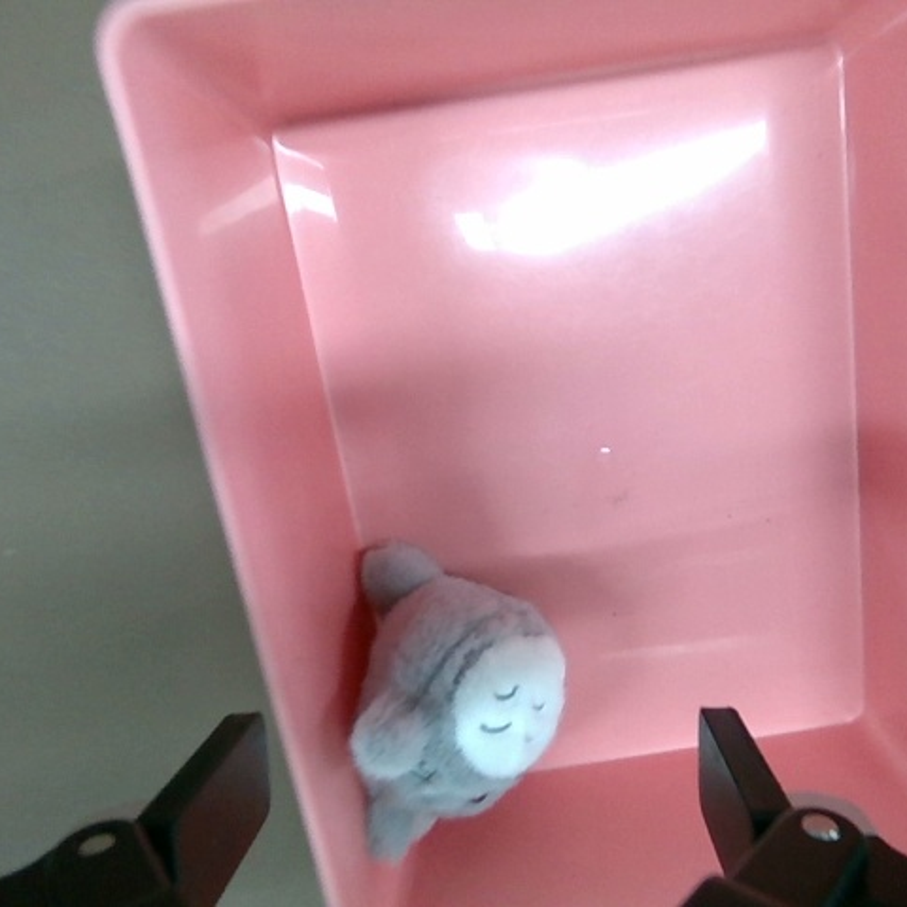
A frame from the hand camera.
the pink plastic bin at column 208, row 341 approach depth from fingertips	6.0 cm
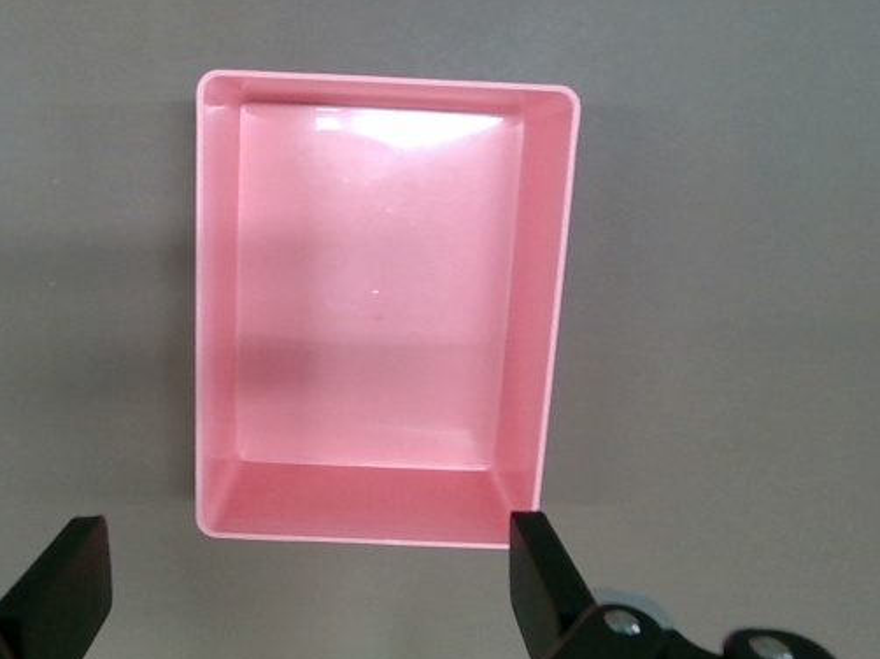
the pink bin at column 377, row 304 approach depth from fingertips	38.7 cm
